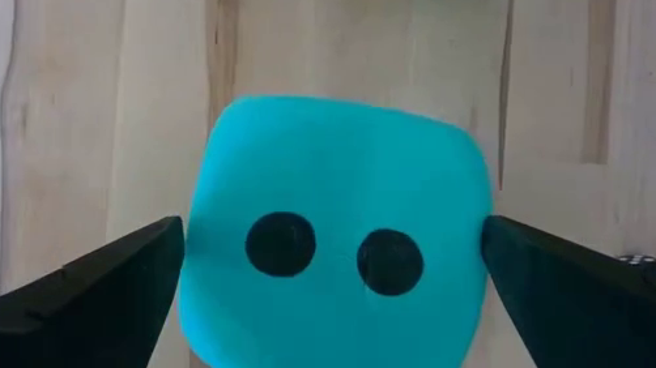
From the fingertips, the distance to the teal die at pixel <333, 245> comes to 0.4 centimeters.
